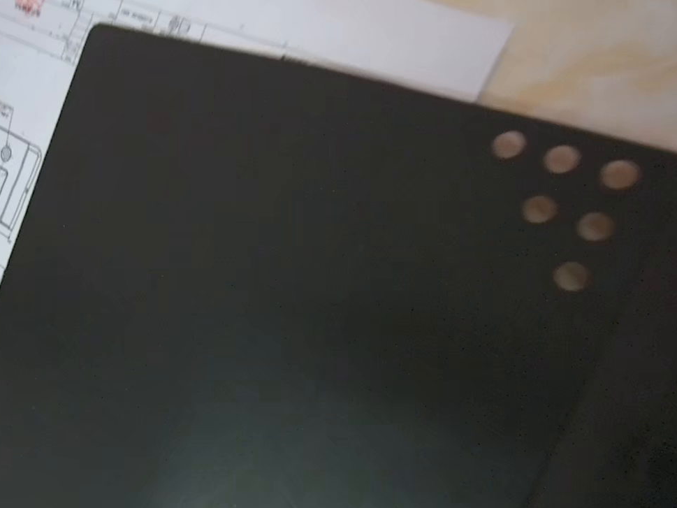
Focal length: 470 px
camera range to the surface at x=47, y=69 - 8.6 in.
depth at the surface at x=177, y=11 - 8.2 in.
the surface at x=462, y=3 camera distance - 7.4 in.
